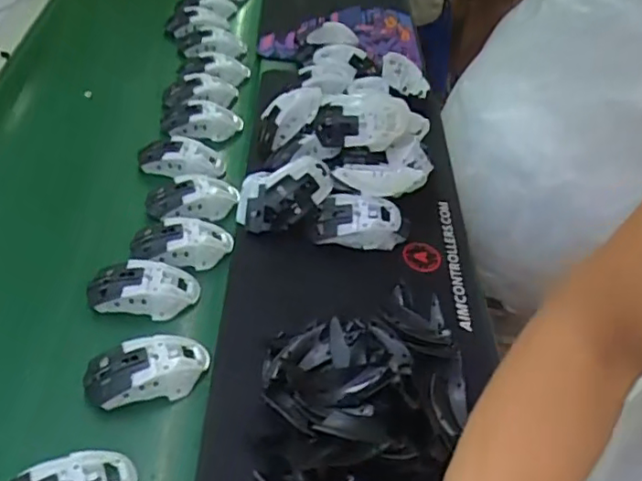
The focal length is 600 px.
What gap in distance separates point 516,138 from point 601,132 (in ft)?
0.352

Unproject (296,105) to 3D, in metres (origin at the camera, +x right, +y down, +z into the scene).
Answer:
(-0.032, -0.180, 0.807)

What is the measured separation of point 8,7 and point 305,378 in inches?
35.47

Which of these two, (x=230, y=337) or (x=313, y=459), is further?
(x=230, y=337)

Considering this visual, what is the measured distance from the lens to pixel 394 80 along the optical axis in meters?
0.965

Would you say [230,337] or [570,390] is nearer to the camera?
[570,390]

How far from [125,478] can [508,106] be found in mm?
646

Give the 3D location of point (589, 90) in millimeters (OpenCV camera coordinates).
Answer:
(344, -191, 773)

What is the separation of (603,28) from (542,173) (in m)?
0.197

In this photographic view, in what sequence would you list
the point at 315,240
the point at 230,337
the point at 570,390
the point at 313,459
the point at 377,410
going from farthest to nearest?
the point at 315,240 > the point at 230,337 > the point at 377,410 > the point at 313,459 > the point at 570,390

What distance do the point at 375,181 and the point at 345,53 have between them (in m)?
0.342

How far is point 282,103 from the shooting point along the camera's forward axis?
32.25 inches

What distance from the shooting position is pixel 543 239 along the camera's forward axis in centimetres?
90.4

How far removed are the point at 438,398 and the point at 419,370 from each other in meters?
0.034

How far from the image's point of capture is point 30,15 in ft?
3.645

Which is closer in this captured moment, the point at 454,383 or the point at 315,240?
the point at 454,383

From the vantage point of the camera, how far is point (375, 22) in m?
1.160

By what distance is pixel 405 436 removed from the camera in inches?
21.32

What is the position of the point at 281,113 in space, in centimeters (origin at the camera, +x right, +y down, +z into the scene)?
(-5.3, -16.9, 80.7)

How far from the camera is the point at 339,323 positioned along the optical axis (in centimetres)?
62.3

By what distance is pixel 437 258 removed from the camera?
2.533 ft

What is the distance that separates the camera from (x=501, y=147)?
85.9 cm

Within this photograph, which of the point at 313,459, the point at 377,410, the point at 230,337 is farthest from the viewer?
the point at 230,337
